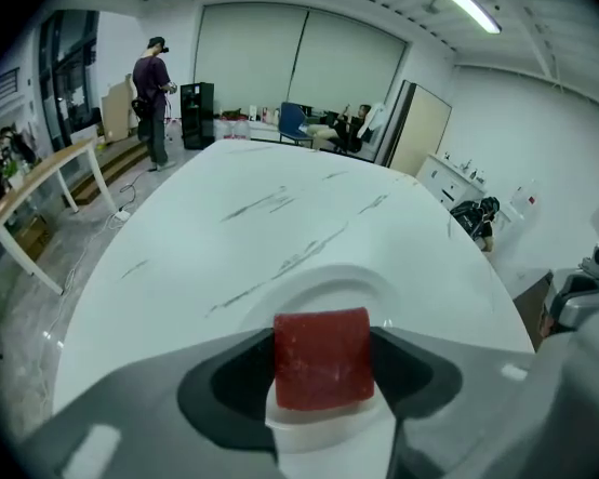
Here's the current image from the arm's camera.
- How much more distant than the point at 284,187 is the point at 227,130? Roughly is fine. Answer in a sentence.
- The extra depth of the point at 227,130 over the point at 284,187 is 210 cm.
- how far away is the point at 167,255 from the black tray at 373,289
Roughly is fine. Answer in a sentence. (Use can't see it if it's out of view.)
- can't see it
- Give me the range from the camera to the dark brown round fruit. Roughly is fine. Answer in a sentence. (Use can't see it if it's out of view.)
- can't see it
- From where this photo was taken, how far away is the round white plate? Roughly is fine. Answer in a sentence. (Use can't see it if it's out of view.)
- Along the camera's viewing axis, the round white plate is 16 cm out.
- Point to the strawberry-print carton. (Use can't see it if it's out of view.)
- can't see it
